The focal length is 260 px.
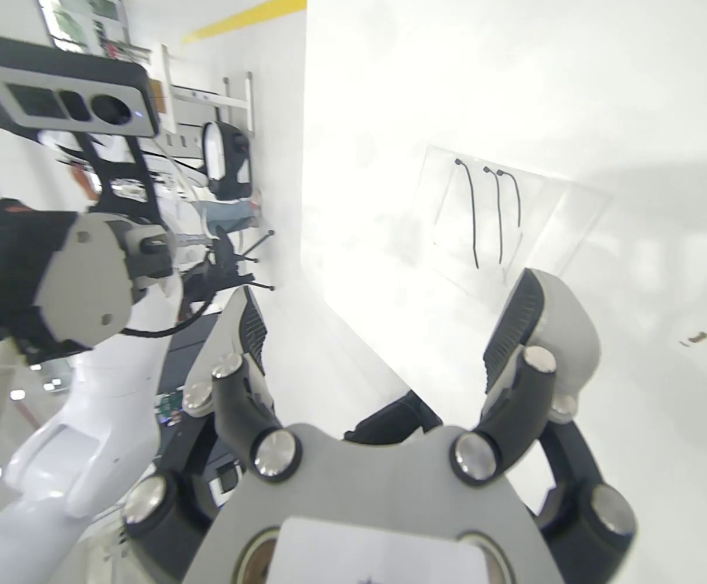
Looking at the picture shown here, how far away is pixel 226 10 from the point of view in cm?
214.7

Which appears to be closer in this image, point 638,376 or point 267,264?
point 638,376

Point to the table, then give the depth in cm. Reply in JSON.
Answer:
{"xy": [449, 67], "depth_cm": 18.8}

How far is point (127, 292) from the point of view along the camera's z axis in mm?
154

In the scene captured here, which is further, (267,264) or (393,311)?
(267,264)

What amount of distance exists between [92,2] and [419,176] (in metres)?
6.839

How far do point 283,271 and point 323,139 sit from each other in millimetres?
2164

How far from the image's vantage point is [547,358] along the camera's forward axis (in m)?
0.068

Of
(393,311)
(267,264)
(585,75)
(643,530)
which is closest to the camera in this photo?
(585,75)

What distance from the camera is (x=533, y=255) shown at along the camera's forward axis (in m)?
0.174

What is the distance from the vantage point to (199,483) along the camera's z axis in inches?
2.88

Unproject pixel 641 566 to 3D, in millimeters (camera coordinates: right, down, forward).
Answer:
(193, 183, 170)

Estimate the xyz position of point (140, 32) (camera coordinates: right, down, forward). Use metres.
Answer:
(-3.353, -4.128, 4.111)

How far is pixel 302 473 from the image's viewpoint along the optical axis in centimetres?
6.1

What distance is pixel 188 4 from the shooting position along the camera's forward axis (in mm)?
2793

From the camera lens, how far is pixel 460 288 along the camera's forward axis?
232 mm

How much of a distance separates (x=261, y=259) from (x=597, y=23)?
3036mm

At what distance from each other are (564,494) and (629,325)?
0.474ft
